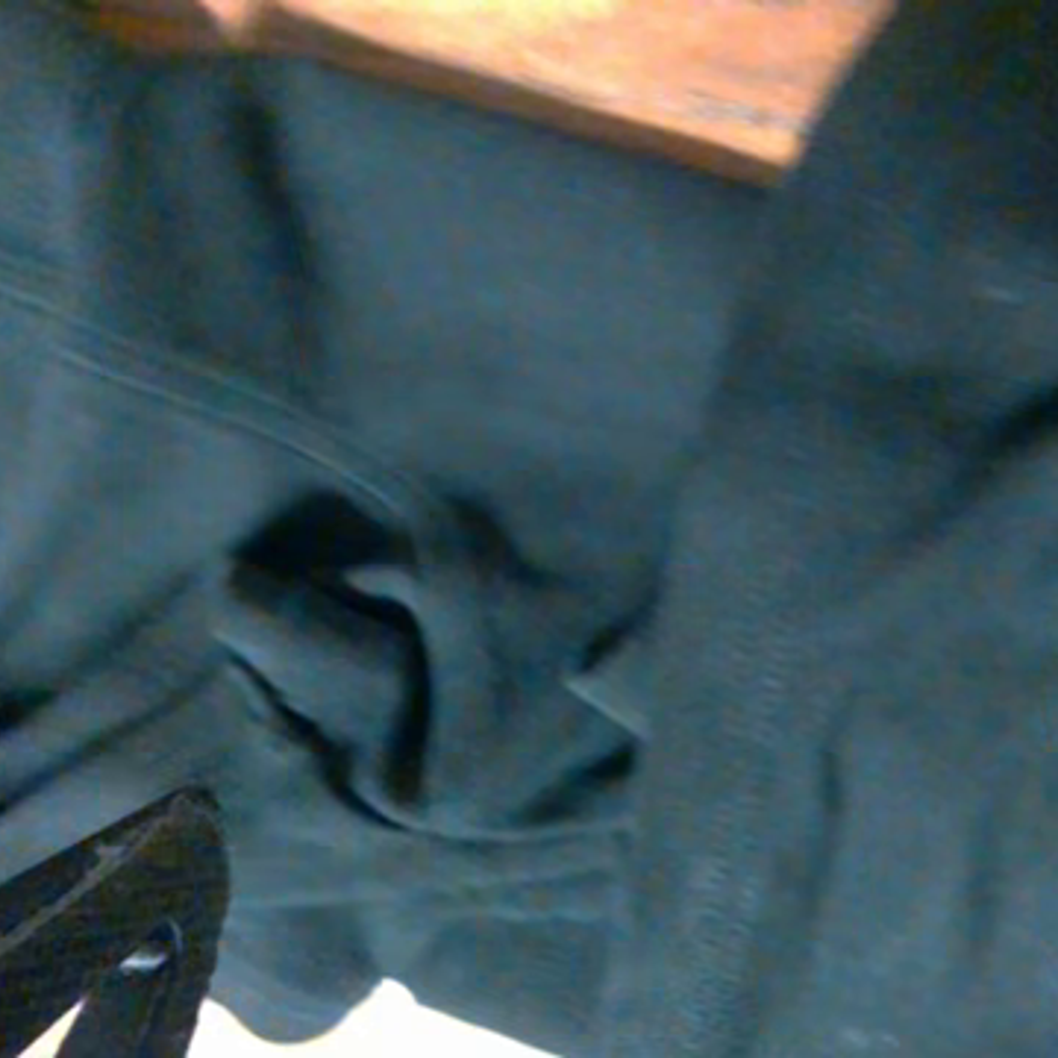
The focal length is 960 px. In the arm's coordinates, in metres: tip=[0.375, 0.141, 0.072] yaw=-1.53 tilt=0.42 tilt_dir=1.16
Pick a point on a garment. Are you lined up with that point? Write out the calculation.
Garment: at (759, 501)
Going straight down, the gripper lands at: (796, 668)
Gap right in the image ~ -0.008 m
Gap up in the image ~ 0.025 m
Image right, in the arm's axes = (cos(yaw), sin(yaw)) = (cos(-1.53), sin(-1.53)) = (0.041, -0.999)
Image up, in the arm's axes = (-sin(yaw), cos(yaw)) = (0.999, 0.041)
Move = gap right * image right + gap up * image up = -0.008 * (0.041, -0.999) + 0.025 * (0.999, 0.041) = (0.025, 0.009) m
New position = tip + move = (0.375, 0.141) + (0.025, 0.009) = (0.400, 0.150) m
Length of the move = sqrt(0.025**2 + 0.009**2) = 0.027 m
Lined up (within 0.02 m)? 0.027 >= 0.02, so no
